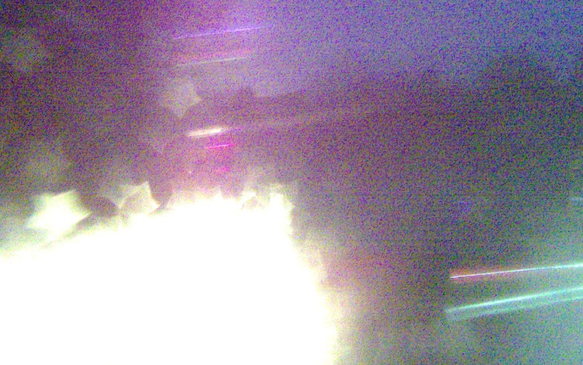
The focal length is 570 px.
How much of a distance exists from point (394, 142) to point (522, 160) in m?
11.5

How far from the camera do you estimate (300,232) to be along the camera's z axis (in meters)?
5.03

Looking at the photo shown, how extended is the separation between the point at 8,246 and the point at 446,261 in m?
11.9

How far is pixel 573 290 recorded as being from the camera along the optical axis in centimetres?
530

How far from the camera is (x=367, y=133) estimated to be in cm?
5829

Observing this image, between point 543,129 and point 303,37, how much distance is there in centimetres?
5450

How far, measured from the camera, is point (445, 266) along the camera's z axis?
4059mm

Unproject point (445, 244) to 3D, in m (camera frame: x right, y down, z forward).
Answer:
(1.25, 0.49, 4.95)

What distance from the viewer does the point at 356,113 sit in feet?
194

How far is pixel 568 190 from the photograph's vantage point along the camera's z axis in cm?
4624

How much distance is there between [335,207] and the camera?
17.6ft

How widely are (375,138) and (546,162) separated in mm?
15315

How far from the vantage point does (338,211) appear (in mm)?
5348

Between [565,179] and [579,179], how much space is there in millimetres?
965

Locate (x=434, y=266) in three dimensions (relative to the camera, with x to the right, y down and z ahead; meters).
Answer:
(0.94, 0.55, 4.00)

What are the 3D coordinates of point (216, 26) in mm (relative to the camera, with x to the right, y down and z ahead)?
(-169, -330, 1257)

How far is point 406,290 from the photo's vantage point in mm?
3809
